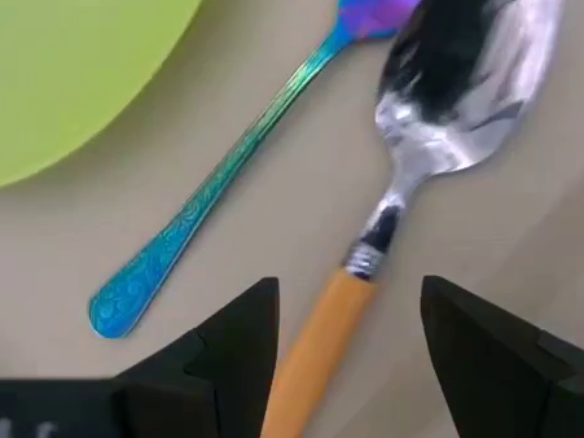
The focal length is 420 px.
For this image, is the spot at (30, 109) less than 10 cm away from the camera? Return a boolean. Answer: false
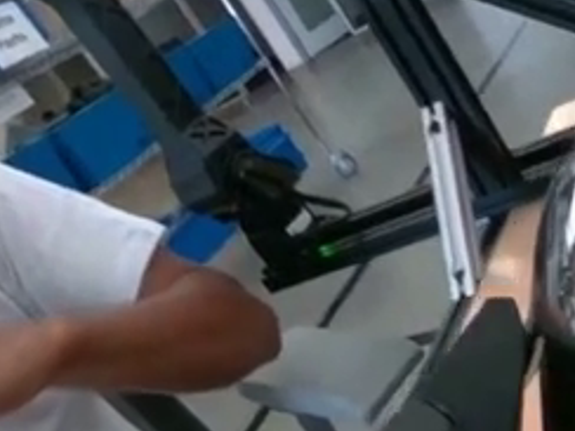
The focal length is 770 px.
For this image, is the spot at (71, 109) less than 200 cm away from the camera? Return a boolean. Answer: false
